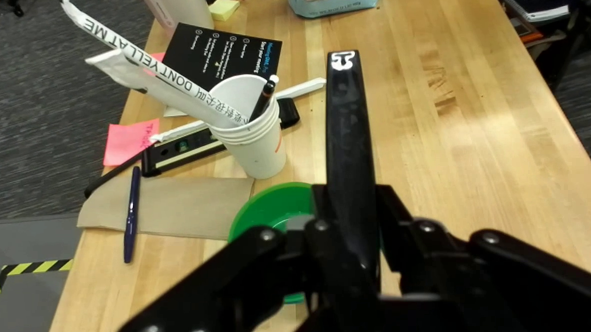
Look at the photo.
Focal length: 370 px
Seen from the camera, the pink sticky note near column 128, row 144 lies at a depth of 538 mm.
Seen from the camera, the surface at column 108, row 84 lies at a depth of 2416 mm.
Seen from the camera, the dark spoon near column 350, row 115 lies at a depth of 170 mm.
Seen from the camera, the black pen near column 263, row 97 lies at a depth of 336 mm.
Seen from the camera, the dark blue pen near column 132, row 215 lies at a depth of 455 mm.
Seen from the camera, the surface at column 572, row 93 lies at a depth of 1621 mm.
